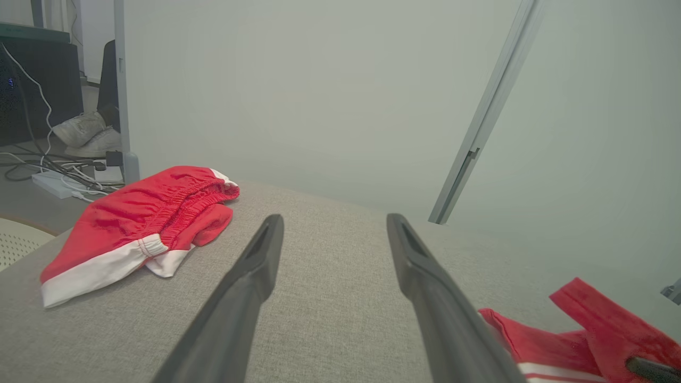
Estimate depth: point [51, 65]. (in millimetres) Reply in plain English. The distance between the lens and point [51, 65] is 937 mm.
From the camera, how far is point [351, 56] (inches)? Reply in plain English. The camera sees point [351, 56] at a depth of 26.1 in.
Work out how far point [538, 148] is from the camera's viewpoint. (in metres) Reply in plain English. Point [538, 148] appears at a camera distance of 0.749 m.
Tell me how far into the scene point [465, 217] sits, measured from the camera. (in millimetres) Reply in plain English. The estimated depth of point [465, 217] from the camera is 861 mm.
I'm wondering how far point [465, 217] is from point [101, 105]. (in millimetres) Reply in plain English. The vector from point [101, 105] to point [465, 217] has a length of 1640 mm.
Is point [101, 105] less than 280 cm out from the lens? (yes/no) yes
